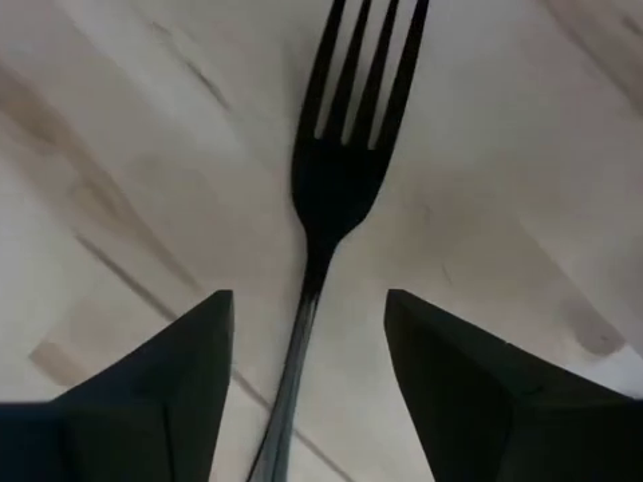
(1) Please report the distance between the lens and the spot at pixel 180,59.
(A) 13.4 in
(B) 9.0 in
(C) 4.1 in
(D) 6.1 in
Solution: (C) 4.1 in
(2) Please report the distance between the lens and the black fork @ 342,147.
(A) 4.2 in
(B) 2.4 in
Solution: (A) 4.2 in
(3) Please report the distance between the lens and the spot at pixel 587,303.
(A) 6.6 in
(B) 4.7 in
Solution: (B) 4.7 in
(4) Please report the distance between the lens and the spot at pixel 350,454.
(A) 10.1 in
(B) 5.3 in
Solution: (B) 5.3 in
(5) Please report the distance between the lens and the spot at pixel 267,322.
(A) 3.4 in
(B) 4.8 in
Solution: (B) 4.8 in
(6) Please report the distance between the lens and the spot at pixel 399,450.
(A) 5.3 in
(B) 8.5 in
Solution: (A) 5.3 in
